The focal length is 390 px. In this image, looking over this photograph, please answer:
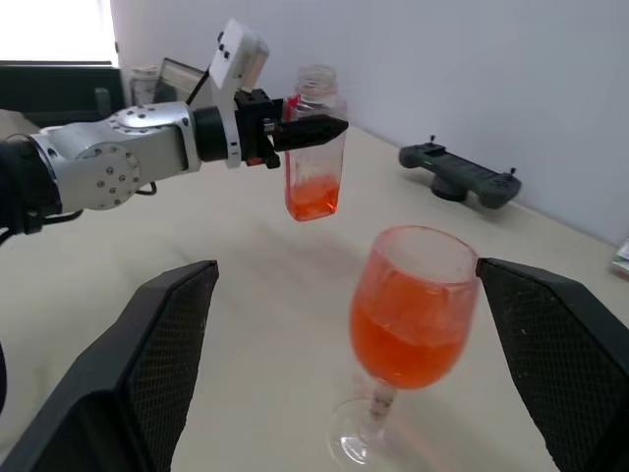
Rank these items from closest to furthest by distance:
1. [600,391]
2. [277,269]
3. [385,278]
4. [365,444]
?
[600,391] → [385,278] → [365,444] → [277,269]

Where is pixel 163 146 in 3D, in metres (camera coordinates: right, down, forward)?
(-0.126, -0.078, 0.329)

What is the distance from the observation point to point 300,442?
28.1 cm

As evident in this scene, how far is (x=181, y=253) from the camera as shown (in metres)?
0.462

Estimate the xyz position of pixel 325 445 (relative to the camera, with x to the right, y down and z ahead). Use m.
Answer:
(0.011, 0.153, 0.281)

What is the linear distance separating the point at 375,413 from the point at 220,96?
0.937 feet

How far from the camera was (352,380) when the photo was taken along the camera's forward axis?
0.332m

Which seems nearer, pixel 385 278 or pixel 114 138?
pixel 385 278

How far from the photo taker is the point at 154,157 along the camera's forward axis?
32.9 centimetres

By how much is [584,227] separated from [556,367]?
2.201 feet

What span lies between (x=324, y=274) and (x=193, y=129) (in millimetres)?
218

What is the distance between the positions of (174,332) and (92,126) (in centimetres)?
30.4

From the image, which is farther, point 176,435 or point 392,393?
point 392,393

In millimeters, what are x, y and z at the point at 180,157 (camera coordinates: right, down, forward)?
(-117, -71, 344)

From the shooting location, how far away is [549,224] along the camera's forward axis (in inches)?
24.92

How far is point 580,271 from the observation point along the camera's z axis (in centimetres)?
52.2

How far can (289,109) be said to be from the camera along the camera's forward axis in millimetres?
353

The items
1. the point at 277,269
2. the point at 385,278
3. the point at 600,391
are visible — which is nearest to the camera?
the point at 600,391

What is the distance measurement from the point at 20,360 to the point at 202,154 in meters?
0.229

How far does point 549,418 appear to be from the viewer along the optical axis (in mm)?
73

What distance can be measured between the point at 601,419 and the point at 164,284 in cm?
8.1

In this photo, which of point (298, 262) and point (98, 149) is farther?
point (298, 262)

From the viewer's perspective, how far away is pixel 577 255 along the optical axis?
55.8 cm
